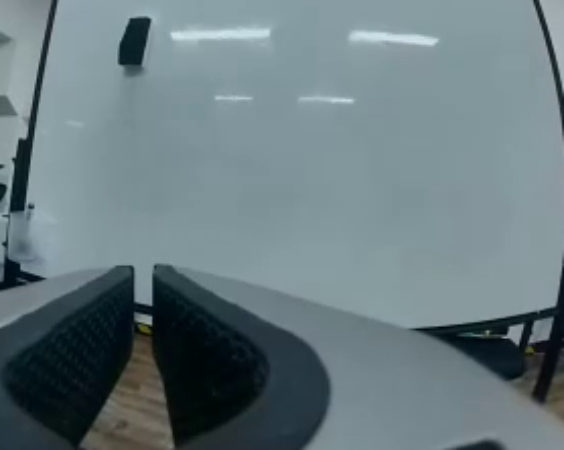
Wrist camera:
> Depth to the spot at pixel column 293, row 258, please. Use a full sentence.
The estimated depth of the spot at pixel column 293, row 258 from the camera is 61.9 centimeters.
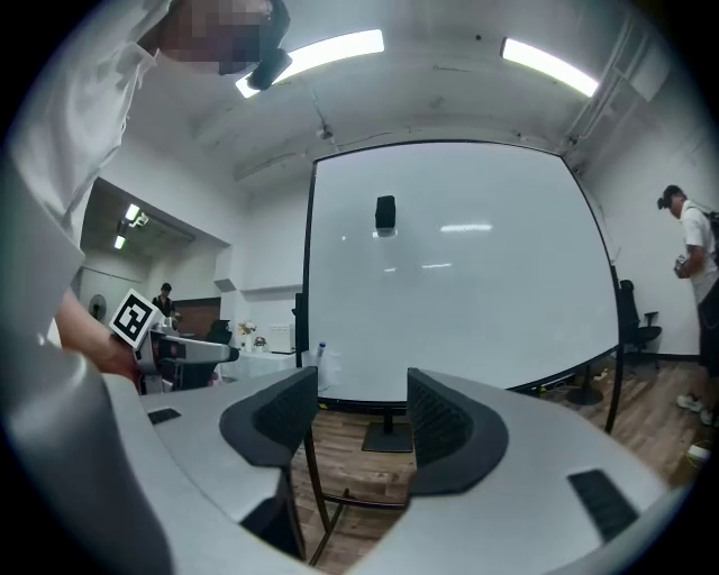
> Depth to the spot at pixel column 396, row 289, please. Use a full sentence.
The estimated depth of the spot at pixel column 396, row 289 from the camera is 45.5 centimeters.
